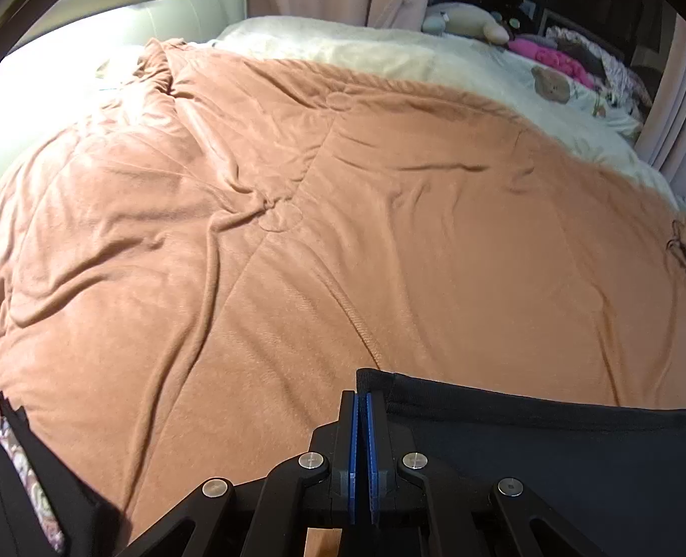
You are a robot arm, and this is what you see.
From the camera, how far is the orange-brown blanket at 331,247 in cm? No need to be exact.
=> I'd estimate 31 centimetres.
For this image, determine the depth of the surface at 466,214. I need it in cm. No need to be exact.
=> The surface at 466,214 sits about 36 centimetres away.
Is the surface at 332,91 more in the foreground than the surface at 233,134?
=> no
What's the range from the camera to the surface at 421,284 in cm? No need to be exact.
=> That's 28 centimetres.
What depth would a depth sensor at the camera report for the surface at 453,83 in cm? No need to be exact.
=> Looks like 52 centimetres.
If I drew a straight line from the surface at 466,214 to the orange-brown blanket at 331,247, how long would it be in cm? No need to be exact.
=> Roughly 18 centimetres in a straight line.
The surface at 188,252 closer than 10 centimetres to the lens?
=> no
